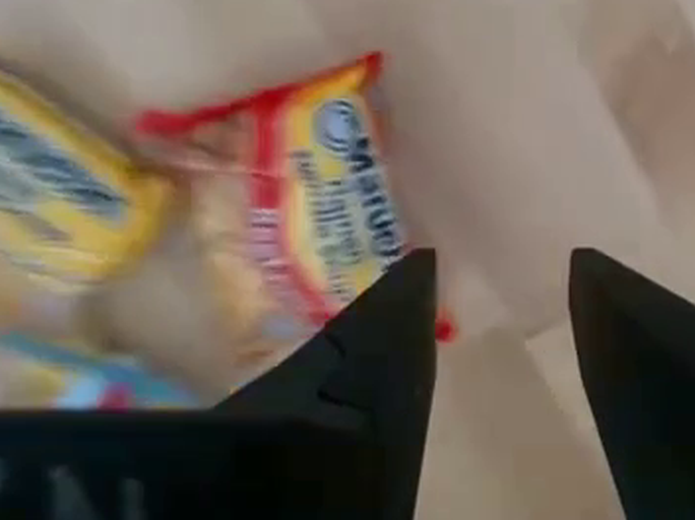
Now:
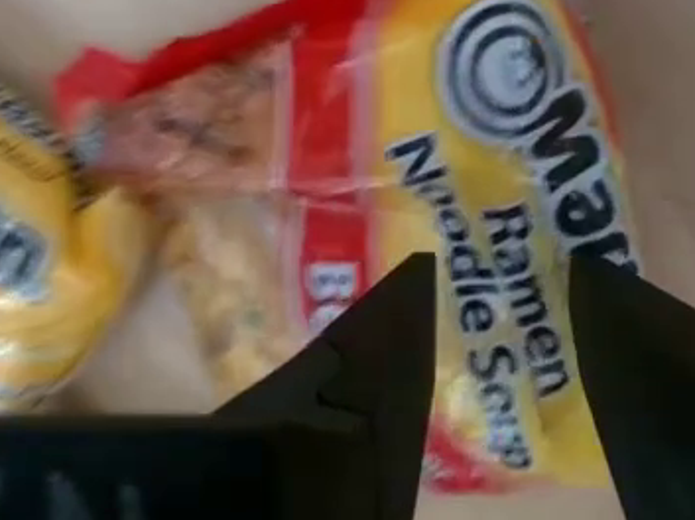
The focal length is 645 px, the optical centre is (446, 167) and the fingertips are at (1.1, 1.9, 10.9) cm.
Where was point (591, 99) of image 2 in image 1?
[373, 139]
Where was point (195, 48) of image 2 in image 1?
[209, 112]
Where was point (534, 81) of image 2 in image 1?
[351, 131]
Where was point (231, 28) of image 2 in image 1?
[228, 104]
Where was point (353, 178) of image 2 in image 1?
[275, 168]
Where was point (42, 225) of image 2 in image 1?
[124, 189]
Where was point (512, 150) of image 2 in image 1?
[341, 157]
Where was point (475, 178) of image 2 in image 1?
[326, 169]
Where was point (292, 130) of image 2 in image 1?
[257, 146]
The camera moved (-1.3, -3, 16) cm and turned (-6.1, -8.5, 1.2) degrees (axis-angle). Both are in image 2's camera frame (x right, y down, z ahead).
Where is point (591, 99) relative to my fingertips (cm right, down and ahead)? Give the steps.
In image 1: (373, 139)
Lens distortion: small
With the camera's turn undone = (373, 139) rotated by (6.1, 8.5, -1.2) degrees = (468, 70)
Disparity in x = 468 - 591 = -123 px
Pixels from centre = 468 - 446 = 22 px
Depth = (focal length * move right - pixels from centre * move ahead) / disparity = (645 * (-1.3) - 22 * 16) / (-123) = (-838.5 - 352) / (-123) = -1190.5 / (-123) = 9.7 cm
Right of the camera = (x - centre x) * depth / focal length = (591 - 446) * 9.7 / 645 = 2.2 cm
Down from the camera = (y - centre y) * depth / focal length = (99 - 167) * 9.7 / 645 = -1.0 cm
Offset = (right, down, depth) - fingertips = (2.2, -1.0, 9.7) - (1.1, 1.9, 10.9) = (1.1, -2.9, -1.2) cm
Is that point where the fingertips would close? no
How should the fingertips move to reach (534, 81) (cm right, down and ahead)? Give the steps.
In image 1: (351, 131)
Lens distortion: small
With the camera's turn undone = (351, 131) rotated by (6.1, 8.5, -1.2) degrees = (445, 63)
Disparity in x = 445 - 534 = -89 px
Pixels from centre = 445 - 446 = -1 px
Depth = (focal length * move right - pixels from centre * move ahead) / disparity = (645 * (-1.3) - (-1) * 16) / (-89) = (-838.5 - (-16)) / (-89) = -822.5 / (-89) = 9.2 cm
Right of the camera = (x - centre x) * depth / focal length = (534 - 446) * 9.2 / 645 = 1.3 cm
Down from the camera = (y - centre y) * depth / focal length = (81 - 167) * 9.2 / 645 = -1.2 cm
Offset = (right, down, depth) - fingertips = (1.3, -1.2, 9.2) - (1.1, 1.9, 10.9) = (0.2, -3.1, -1.7) cm
Is that point where the fingertips would close? no
